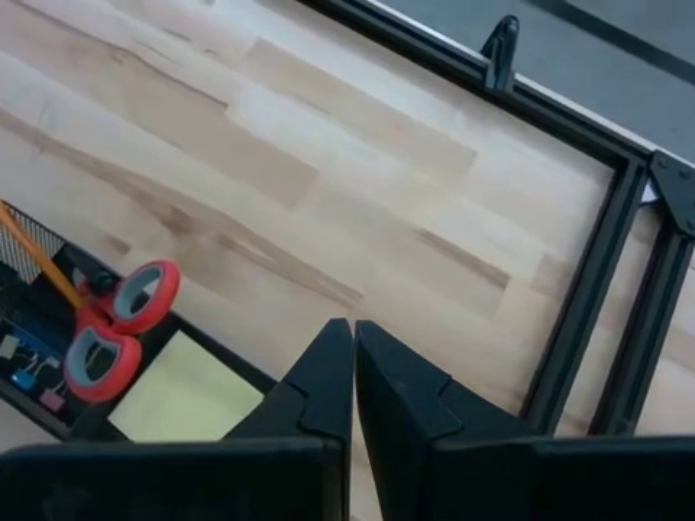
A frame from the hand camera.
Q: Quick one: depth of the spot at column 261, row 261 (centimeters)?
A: 37.4 cm
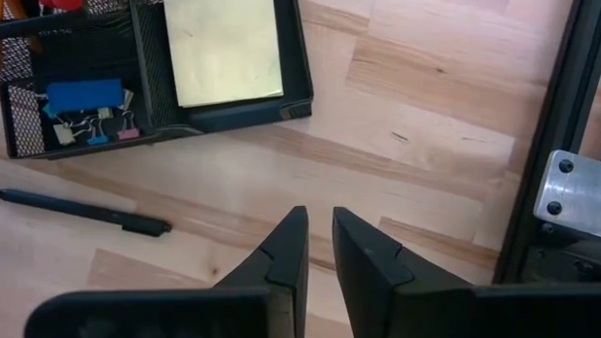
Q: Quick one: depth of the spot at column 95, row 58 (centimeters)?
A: 22.8 cm
